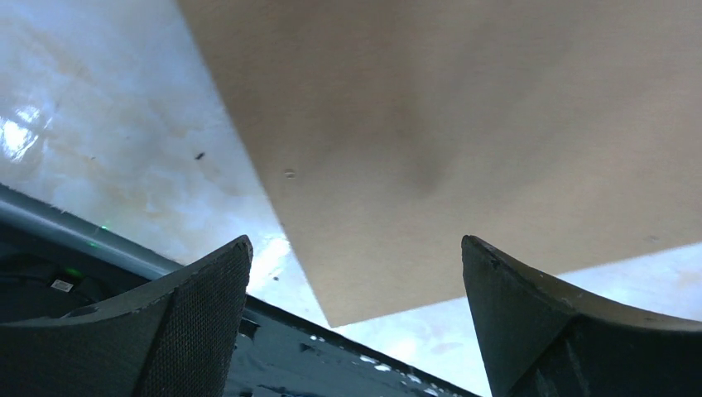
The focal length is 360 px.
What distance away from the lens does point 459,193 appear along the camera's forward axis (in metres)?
0.172

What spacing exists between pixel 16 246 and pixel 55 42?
0.321ft

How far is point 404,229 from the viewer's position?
0.599 ft

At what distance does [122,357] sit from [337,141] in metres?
0.106

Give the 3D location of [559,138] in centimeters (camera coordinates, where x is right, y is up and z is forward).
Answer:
(9.1, 2.7, 16.0)

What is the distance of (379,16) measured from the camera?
12.4cm

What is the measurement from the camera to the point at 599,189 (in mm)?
179

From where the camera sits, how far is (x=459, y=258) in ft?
0.653

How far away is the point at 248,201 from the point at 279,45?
0.071 metres

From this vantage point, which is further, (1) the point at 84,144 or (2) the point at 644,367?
(1) the point at 84,144

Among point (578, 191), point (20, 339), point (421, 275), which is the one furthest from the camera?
point (421, 275)

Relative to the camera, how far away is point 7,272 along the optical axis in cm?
15.3

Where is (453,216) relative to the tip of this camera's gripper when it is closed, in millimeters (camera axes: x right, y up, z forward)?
(48, 10, 31)

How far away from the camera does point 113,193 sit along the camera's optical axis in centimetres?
15.5

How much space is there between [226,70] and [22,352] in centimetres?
10.5

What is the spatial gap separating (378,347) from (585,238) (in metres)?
0.146

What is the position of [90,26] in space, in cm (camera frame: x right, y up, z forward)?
(-8.9, 5.7, 11.8)

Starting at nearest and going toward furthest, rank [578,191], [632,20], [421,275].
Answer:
[632,20] < [578,191] < [421,275]

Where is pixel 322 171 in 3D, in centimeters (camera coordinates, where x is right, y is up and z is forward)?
(-1.5, 1.2, 15.8)

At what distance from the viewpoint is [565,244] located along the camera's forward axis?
0.201 meters

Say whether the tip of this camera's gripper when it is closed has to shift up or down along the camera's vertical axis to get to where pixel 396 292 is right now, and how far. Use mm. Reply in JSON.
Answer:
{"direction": "down", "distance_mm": 36}

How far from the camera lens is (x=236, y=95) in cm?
13.4

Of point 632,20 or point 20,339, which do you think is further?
point 632,20

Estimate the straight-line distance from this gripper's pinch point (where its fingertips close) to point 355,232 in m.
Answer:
0.031

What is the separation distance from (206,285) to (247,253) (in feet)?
0.134

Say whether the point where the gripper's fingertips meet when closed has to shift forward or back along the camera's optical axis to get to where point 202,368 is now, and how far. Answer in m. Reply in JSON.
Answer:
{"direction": "back", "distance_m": 0.049}

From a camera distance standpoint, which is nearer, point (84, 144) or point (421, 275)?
point (84, 144)
